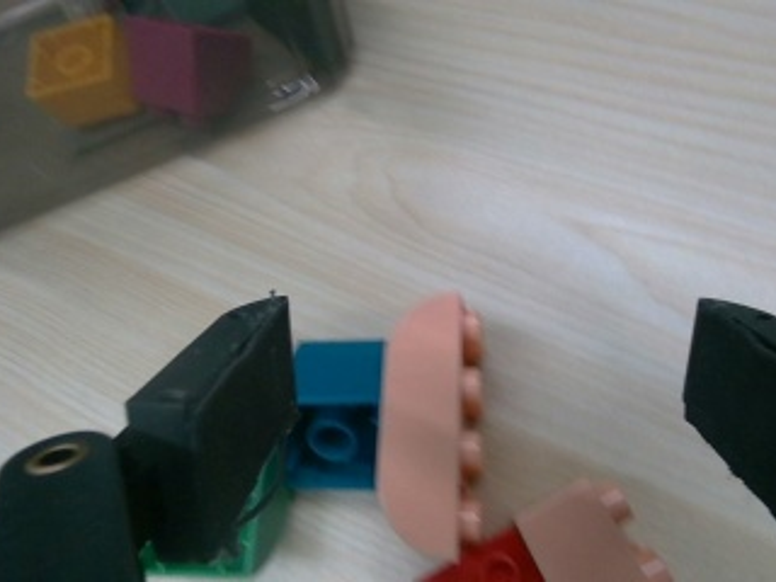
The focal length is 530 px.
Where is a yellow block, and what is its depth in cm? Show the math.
Pixel: (78, 78)
Endpoints: (28, 86), (126, 62)
Span in the image = sqrt((126 - 28)**2 + (86 - 62)**2) = 101 px
True span ~ 3.8 cm
Distance = focal length * true span / span in the image = 530 * 3.8 / 101 = 19.9 cm
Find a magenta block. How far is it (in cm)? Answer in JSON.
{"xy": [187, 56], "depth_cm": 19.2}
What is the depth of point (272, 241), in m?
0.190
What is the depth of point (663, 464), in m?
0.146
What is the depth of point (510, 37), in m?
0.211
